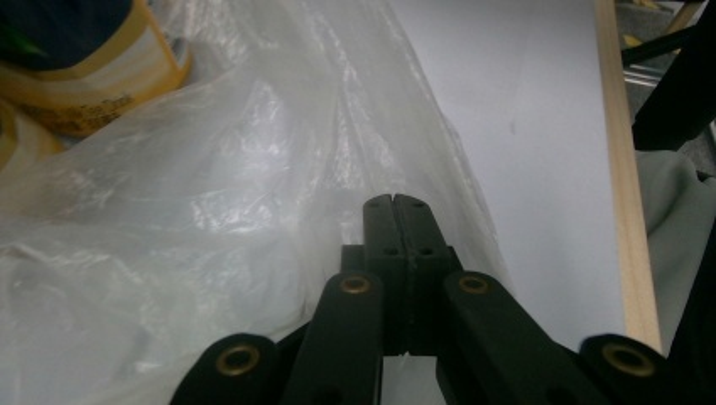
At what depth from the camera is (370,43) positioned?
0.478 feet

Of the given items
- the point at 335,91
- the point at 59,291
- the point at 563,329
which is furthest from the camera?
the point at 335,91

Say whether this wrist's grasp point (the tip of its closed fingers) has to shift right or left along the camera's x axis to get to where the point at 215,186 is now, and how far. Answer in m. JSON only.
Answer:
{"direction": "left", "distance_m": 0.049}

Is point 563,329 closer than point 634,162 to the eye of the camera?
Yes

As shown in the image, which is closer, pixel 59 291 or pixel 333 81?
pixel 59 291

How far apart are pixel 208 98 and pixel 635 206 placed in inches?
5.88

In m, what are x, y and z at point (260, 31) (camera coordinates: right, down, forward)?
(-0.037, -0.066, 0.140)

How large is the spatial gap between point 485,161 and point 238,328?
9.8cm

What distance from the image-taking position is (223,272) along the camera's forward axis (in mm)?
90

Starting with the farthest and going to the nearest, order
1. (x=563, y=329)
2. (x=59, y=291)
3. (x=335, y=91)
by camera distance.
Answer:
(x=335, y=91) → (x=563, y=329) → (x=59, y=291)

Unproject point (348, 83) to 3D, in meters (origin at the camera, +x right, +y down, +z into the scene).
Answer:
(-0.003, -0.042, 0.130)

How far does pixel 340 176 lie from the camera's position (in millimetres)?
108

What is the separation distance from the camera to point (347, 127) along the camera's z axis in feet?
0.39

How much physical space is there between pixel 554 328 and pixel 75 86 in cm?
15.4

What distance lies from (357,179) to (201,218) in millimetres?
44

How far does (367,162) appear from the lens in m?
0.11

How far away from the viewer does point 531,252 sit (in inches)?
4.60

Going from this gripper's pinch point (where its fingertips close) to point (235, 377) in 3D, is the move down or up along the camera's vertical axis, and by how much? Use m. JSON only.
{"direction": "down", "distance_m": 0.018}

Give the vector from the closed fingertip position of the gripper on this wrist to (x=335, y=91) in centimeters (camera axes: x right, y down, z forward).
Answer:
(-1.8, -4.6, 1.3)

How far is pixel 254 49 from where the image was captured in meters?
0.13

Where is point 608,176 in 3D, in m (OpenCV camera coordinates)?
(0.091, -0.010, 0.133)

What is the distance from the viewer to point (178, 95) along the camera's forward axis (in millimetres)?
120

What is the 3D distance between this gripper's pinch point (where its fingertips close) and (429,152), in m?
0.03

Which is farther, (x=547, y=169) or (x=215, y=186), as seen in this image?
(x=547, y=169)

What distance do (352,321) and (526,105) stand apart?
0.12 m

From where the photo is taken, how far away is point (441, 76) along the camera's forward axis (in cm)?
14.9

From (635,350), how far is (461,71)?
123 mm
